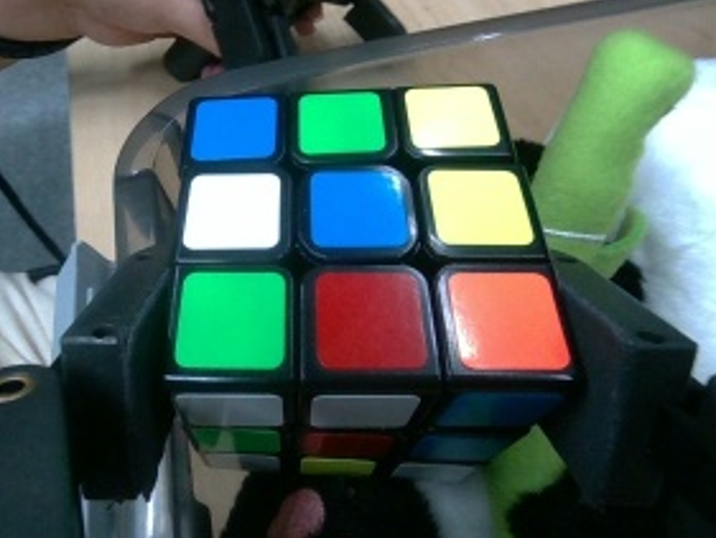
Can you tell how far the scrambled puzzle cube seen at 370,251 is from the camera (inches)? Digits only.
3.3
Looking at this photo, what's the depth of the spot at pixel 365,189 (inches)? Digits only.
3.6
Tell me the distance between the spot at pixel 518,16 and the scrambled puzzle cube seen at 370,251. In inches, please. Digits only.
4.9
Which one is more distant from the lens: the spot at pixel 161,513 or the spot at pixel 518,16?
spot at pixel 518,16
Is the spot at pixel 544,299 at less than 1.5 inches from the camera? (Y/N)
N
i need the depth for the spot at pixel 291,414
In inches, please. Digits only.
3.2
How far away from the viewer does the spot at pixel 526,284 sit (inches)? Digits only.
3.3
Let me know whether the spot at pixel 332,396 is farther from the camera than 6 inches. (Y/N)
N
